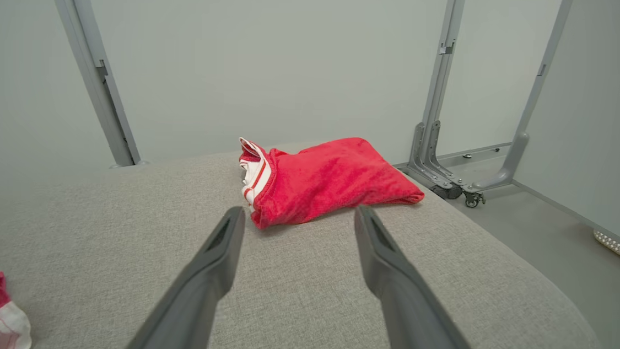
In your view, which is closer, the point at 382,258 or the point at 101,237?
the point at 382,258

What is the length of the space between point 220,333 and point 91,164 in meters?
0.76

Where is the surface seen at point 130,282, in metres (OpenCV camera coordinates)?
(-0.150, 0.090, 0.215)

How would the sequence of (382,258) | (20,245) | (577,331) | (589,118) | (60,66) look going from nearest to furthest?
(382,258) → (577,331) → (20,245) → (60,66) → (589,118)

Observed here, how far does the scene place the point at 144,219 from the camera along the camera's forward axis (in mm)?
287

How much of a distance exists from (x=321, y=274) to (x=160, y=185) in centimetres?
25.9

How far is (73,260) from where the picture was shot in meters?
0.23

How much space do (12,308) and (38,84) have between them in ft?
2.24

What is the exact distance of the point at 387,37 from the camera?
86.2 centimetres

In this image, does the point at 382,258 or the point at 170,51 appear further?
the point at 170,51

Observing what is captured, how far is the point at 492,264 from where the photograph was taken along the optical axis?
26.5cm

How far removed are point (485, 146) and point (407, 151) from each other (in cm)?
44.3

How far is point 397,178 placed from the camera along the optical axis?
350 millimetres

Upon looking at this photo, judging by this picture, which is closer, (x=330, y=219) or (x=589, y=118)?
(x=330, y=219)

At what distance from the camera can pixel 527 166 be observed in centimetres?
90.9

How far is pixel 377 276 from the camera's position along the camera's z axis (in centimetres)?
8.1

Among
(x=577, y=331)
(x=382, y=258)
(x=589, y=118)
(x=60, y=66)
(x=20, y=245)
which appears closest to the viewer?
(x=382, y=258)

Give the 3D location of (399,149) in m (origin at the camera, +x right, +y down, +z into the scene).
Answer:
(0.343, -0.096, 1.084)

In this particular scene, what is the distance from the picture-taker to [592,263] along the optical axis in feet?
2.43

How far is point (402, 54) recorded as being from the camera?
0.91 m

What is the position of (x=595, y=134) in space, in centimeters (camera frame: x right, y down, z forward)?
(73.5, -10.3, 71.8)

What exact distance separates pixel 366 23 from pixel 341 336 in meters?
0.85

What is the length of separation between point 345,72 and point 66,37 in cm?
71.0
